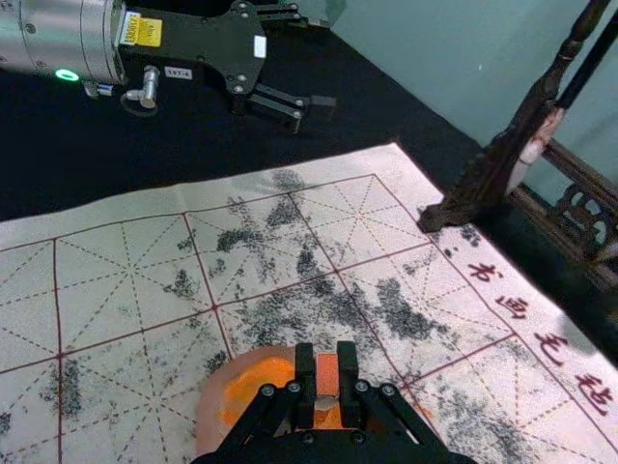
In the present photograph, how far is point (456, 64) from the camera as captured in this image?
464mm

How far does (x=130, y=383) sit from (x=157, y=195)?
0.168 meters

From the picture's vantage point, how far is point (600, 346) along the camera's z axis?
27.8 cm

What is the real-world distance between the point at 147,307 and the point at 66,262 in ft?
0.247

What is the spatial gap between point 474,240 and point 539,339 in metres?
0.100

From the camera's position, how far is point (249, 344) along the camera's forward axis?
254 mm

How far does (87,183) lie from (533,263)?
0.402m

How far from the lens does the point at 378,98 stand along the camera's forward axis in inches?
20.33

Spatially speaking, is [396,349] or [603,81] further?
[603,81]

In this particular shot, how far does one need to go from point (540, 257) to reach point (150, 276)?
32.9 cm

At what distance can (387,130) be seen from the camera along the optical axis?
462 millimetres

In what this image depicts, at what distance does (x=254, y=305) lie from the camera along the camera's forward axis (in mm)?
274

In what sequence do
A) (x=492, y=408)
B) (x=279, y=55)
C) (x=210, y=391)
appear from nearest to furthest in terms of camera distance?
(x=210, y=391), (x=492, y=408), (x=279, y=55)

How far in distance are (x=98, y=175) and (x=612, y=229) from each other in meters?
0.402

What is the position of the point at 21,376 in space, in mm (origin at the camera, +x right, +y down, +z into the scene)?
(-169, 86, 224)

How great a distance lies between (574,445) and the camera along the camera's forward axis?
229 millimetres

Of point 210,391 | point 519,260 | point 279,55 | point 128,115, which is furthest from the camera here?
point 279,55

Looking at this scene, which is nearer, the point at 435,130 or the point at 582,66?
the point at 582,66

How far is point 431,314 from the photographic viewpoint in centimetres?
28.6

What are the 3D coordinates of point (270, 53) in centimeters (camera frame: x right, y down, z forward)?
(-5.5, -27.4, 58.1)

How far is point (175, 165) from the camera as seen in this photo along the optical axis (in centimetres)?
37.0

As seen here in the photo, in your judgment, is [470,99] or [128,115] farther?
[470,99]

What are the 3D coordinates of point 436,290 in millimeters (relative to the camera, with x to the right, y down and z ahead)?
(103, 46, 301)
